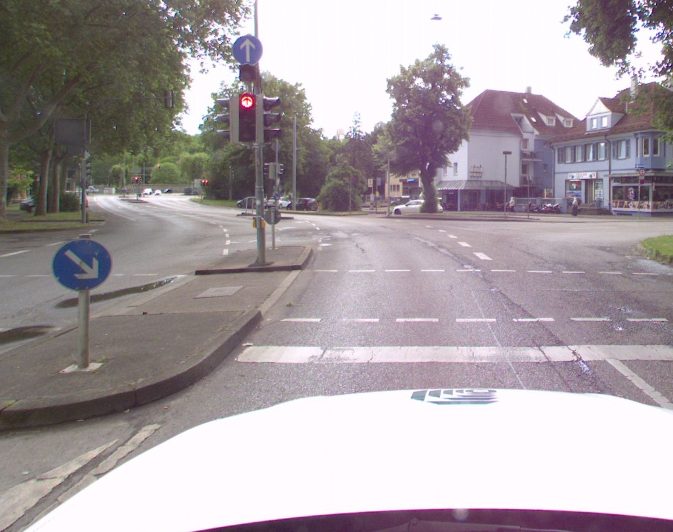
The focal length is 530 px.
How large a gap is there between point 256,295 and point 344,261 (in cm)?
398

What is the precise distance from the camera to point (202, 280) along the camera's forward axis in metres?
10.4

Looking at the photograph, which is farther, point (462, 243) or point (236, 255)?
point (462, 243)

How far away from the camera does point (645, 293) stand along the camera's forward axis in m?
7.31

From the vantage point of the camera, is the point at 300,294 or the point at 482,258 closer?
the point at 300,294

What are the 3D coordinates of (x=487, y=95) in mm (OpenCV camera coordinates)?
(17834, -19850, 58177)

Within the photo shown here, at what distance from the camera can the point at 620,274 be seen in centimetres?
931

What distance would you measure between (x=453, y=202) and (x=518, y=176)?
9355mm

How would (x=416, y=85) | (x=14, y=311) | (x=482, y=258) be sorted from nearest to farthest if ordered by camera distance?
(x=14, y=311)
(x=482, y=258)
(x=416, y=85)

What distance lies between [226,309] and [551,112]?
6156 centimetres

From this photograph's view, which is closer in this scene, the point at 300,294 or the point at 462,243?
the point at 300,294

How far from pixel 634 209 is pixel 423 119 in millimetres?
20250

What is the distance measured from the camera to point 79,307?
8621 mm

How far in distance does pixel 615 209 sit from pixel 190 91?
35463mm

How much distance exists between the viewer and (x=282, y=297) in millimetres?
8065

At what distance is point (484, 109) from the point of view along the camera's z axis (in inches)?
2207

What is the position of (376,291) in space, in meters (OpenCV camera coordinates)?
(0.67, 0.37, 8.21)

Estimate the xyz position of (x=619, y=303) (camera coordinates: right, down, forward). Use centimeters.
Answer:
(392, 56, 678)

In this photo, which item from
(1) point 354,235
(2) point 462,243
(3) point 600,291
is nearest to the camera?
(3) point 600,291

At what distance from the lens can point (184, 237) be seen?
20.9 m

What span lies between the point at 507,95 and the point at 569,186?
1637 centimetres

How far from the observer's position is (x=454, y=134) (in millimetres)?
32553

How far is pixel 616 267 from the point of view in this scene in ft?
33.7
